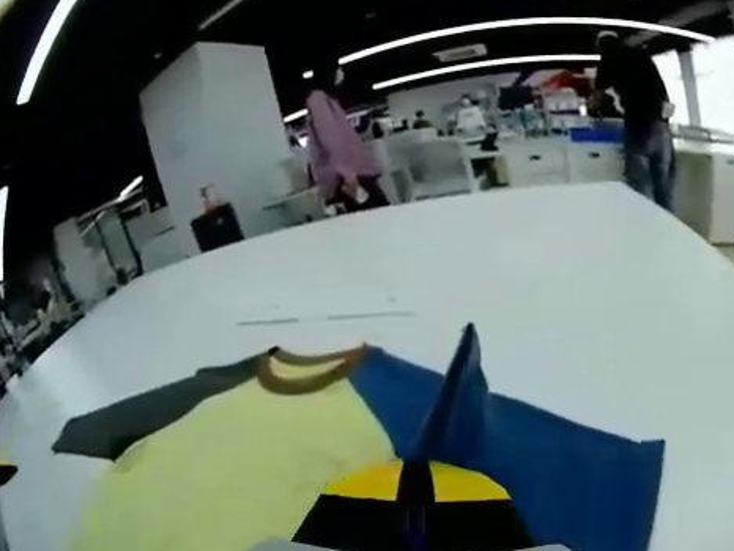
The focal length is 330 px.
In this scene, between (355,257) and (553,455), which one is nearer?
(553,455)

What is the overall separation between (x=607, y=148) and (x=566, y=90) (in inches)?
125.31

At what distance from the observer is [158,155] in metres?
2.88

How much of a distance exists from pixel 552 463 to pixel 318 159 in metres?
1.91

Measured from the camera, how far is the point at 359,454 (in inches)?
8.10

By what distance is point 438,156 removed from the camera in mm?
2073

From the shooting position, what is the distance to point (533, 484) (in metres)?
0.15

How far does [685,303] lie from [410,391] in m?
0.29

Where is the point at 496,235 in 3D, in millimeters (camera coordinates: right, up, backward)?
(200, 65, -491)

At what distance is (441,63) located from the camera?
4555 millimetres

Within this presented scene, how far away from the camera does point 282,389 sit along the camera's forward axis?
0.994 feet

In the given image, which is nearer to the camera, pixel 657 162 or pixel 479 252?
pixel 479 252

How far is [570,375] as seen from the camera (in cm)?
21.3

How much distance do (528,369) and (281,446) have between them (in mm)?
209

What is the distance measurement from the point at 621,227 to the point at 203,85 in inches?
128.54

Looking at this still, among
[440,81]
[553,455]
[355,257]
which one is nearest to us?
[553,455]

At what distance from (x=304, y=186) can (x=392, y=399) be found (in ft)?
8.55

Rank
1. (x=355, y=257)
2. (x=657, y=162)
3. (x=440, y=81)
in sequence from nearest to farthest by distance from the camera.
(x=355, y=257) < (x=657, y=162) < (x=440, y=81)

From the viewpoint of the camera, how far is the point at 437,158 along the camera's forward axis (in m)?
2.08

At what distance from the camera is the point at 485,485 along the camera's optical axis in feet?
0.26

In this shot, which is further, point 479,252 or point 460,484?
point 479,252

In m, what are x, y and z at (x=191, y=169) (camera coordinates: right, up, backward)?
(-1.707, 1.050, -2.806)

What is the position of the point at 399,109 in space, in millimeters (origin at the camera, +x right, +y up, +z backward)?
(468, 2808, -5121)
